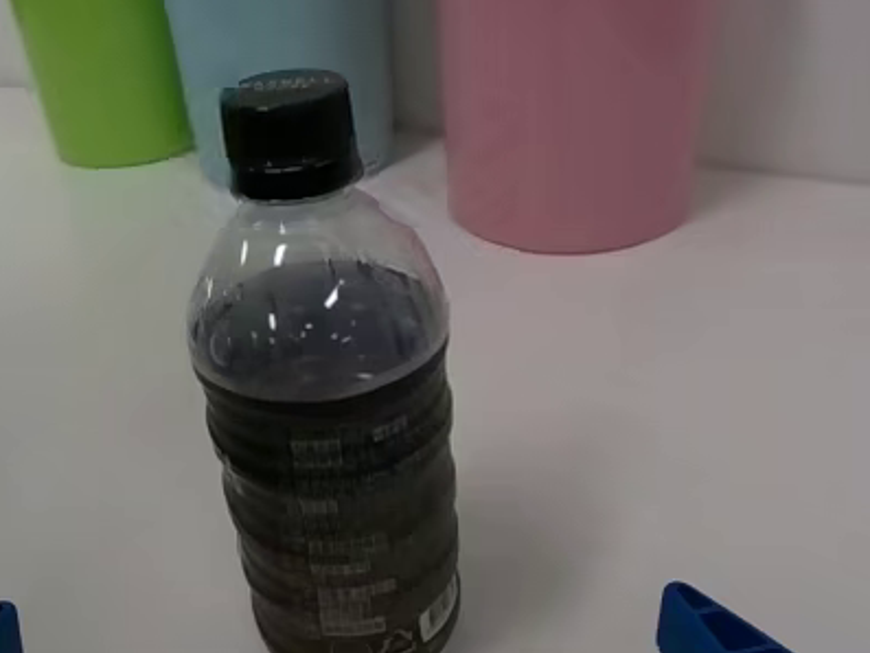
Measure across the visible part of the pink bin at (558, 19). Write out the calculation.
Physical size ≈ 14.0 cm
Endpoints: (442, 26), (713, 12)
Apparent size = √((713 - 442)² + (26 - 12)²) = 271 px
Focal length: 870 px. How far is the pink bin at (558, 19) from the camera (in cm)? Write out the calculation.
Depth = focal length × physical size / apparent size = 870 × 14.0 / 271 = 44.9 cm
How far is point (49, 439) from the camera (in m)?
0.396
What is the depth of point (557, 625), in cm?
28.5
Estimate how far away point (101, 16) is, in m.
0.616
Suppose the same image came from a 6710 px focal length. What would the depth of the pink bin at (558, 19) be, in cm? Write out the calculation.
Depth = focal length × physical size / apparent size = 6710 × 14.0 / 271 = 346.6 cm
